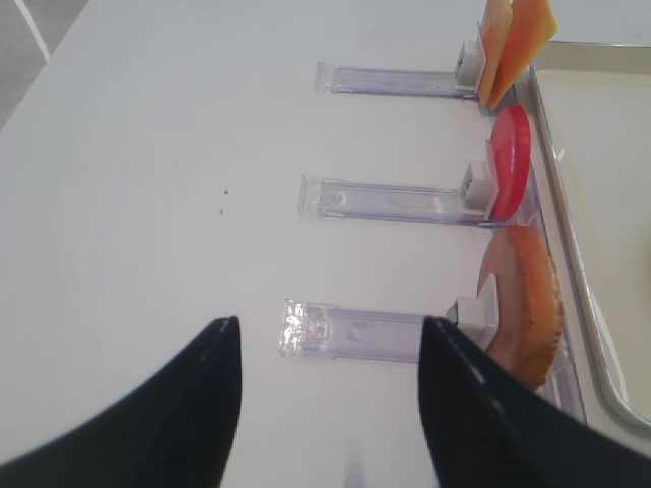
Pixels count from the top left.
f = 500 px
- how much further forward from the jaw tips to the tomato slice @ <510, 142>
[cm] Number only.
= 23
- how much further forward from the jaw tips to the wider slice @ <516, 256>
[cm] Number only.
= 13
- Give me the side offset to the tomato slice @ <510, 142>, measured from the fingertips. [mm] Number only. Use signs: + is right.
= 125
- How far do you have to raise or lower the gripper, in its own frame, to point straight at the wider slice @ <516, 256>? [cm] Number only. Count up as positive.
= -4
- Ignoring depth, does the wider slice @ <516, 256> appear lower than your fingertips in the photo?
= no
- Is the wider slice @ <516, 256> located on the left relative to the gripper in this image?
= no
